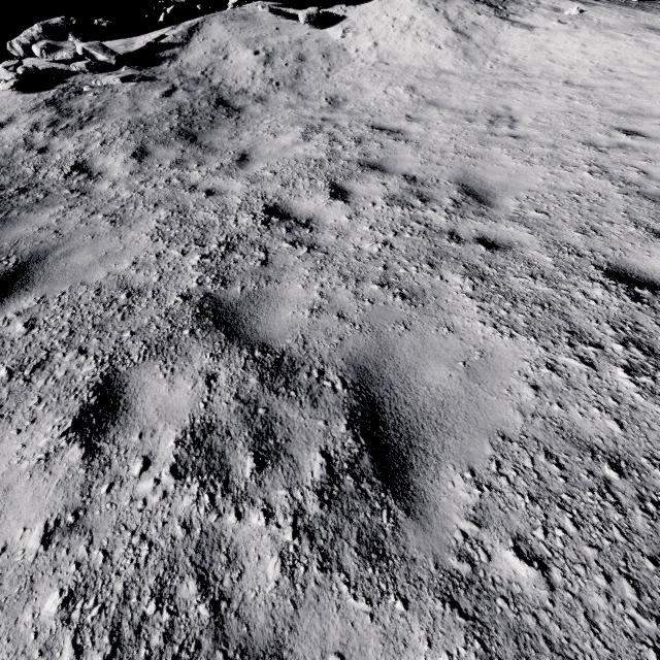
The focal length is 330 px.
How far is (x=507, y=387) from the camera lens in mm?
2418

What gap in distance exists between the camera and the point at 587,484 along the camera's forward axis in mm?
1907

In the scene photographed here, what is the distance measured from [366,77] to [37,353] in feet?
36.2

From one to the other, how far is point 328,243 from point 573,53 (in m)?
12.3

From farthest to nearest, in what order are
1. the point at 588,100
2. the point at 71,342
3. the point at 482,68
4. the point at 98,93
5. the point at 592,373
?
the point at 482,68 > the point at 98,93 > the point at 588,100 > the point at 71,342 > the point at 592,373

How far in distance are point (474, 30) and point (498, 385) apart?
51.2 ft

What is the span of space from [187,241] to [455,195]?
12.3 ft

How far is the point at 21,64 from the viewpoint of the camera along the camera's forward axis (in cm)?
919

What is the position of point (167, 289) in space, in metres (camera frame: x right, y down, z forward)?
(-1.66, -0.42, 3.38)

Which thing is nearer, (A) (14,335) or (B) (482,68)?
(A) (14,335)

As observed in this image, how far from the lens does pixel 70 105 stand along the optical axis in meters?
7.96

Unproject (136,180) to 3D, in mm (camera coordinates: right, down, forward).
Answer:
(-3289, -2535, 5613)

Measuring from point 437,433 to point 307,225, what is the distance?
125 inches

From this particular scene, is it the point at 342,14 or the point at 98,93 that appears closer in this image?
the point at 98,93

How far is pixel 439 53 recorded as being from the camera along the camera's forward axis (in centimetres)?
1091

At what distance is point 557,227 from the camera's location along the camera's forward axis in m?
4.02

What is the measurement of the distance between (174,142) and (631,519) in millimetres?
8384

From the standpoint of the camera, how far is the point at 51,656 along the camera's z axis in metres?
1.42

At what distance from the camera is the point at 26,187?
5.44 m

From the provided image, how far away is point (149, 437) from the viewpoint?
216 centimetres

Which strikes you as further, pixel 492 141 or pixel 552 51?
pixel 552 51

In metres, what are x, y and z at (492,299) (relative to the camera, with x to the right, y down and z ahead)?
(1.55, -0.29, 3.15)

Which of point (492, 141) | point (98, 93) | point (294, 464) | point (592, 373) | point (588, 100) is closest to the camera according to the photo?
point (294, 464)
